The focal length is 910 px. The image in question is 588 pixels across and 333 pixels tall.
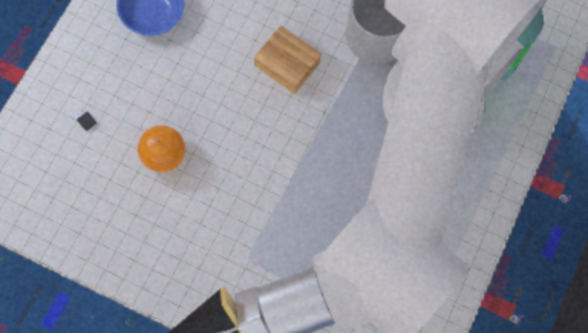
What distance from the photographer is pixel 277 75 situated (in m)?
1.27

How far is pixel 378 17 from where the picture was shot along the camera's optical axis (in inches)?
51.93

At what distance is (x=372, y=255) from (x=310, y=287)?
77mm

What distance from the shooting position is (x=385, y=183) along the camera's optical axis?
89.8cm

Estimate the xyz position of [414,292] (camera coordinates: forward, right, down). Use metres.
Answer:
(0.872, 0.116, 0.121)

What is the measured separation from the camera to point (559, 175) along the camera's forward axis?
1.98 meters

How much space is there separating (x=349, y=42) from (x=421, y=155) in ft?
1.47

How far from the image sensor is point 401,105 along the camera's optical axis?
2.941 ft

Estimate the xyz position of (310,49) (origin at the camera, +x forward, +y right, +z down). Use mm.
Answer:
(1270, 23, -163)

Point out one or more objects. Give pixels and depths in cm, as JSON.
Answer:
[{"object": "mug", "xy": [372, 22], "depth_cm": 131.7}, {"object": "bowl", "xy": [150, 5], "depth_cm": 131.7}]

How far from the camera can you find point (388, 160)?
2.953 ft

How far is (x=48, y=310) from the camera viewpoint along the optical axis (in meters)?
1.88

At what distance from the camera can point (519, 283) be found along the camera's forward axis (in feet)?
6.27
